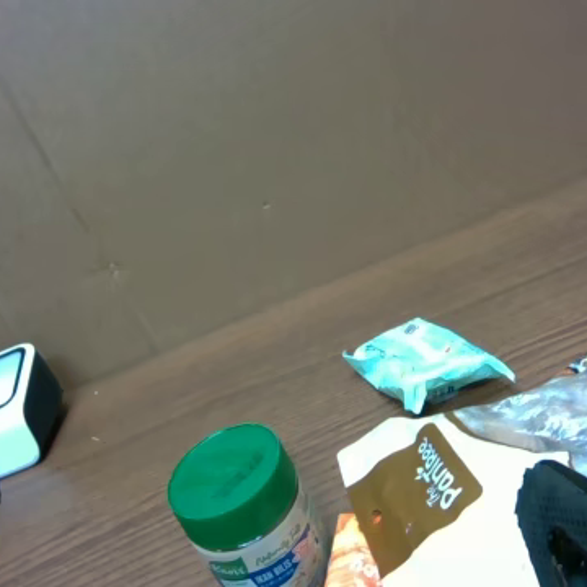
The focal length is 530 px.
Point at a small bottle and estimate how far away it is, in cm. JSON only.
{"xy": [240, 504], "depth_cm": 25.1}
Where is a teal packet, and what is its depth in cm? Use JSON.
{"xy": [418, 361], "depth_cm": 38.7}
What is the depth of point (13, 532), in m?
0.448
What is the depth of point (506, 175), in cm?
61.2
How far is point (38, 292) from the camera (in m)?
0.628
